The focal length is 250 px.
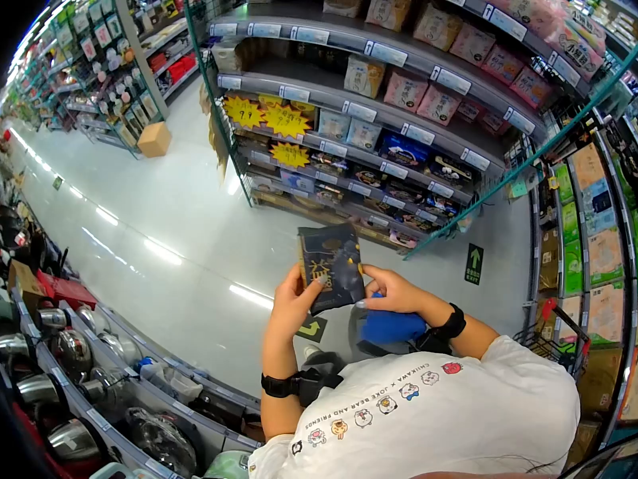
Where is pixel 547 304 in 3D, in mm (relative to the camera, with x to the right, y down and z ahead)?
(738, 217, 519)

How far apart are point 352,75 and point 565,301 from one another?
5.301 feet

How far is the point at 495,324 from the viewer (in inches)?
60.57

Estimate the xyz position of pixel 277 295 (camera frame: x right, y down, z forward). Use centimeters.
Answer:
(-6.2, 8.3, 35.7)

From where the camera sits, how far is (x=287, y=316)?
1.104 ft

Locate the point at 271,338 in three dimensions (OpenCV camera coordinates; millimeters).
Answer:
(-71, 143, 335)

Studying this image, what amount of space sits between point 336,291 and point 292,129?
0.615 m

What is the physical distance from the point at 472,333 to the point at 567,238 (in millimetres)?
1644

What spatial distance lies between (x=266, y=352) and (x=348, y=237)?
8.57 inches

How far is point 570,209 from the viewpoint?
1106 mm

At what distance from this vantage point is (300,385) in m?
0.334

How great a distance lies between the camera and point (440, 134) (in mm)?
576

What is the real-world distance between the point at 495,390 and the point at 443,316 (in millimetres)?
201

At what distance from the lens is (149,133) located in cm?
152.8

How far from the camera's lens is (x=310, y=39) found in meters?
0.425

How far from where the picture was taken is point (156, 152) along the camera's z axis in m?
1.706

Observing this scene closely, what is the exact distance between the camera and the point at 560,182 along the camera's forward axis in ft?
4.008
